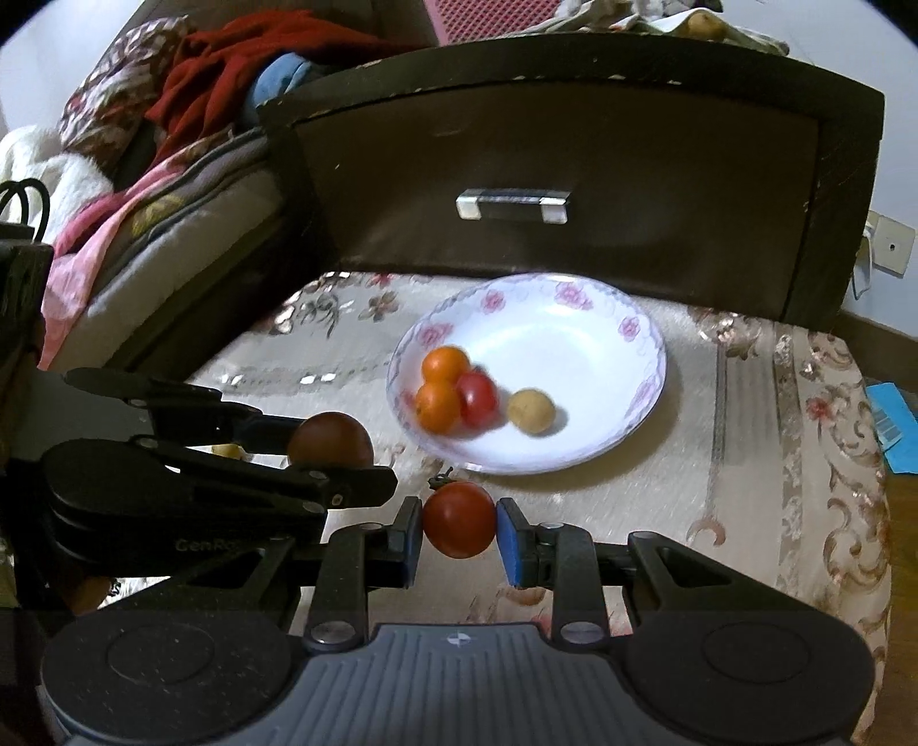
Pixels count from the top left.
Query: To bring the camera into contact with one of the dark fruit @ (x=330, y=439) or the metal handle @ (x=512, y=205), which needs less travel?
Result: The dark fruit
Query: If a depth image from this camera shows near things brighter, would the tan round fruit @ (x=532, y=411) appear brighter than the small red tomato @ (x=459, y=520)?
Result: No
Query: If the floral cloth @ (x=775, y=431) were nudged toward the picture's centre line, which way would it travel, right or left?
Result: Left
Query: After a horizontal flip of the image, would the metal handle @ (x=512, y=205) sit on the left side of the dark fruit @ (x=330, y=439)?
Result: Yes
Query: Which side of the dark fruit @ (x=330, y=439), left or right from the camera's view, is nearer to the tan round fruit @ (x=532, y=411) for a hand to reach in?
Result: Right
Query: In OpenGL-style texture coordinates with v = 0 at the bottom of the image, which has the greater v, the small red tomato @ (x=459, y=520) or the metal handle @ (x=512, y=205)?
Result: The metal handle
